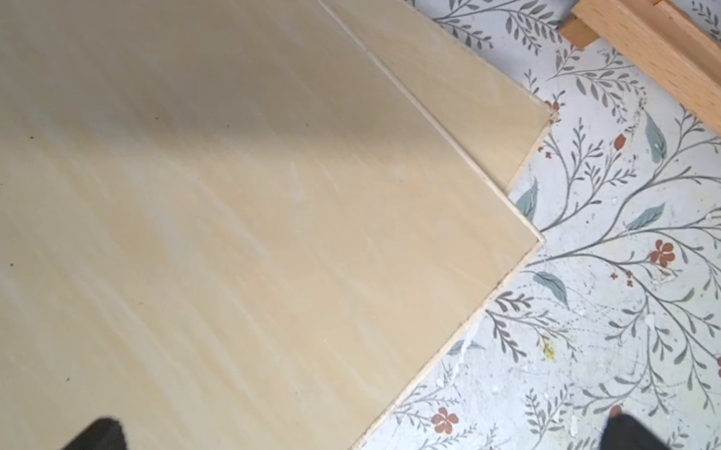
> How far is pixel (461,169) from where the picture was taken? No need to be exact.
Its depth is about 9 inches.
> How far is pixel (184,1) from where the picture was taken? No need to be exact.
Its depth is about 9 inches.
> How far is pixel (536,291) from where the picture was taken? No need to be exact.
Its depth is about 12 inches.
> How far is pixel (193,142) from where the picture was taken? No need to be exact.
Its depth is about 9 inches.
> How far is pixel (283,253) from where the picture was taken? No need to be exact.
Its depth is about 9 inches.
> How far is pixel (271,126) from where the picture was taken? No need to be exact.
Its depth is about 9 inches.
